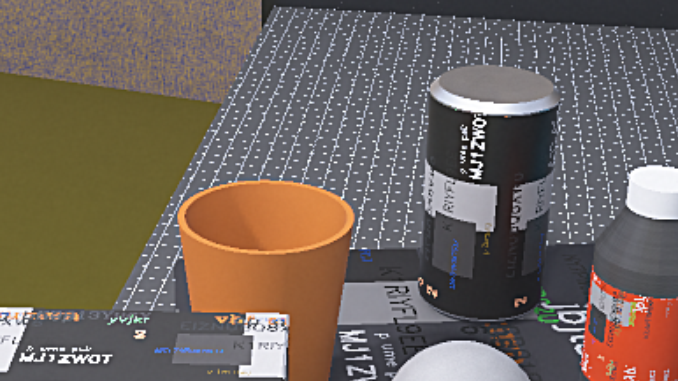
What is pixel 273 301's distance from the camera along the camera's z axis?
23.03 inches

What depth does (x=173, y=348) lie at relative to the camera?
0.347m

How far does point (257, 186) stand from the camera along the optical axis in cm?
63.9

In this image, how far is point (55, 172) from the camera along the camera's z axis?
2.773 meters

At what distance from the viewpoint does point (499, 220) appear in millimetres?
702
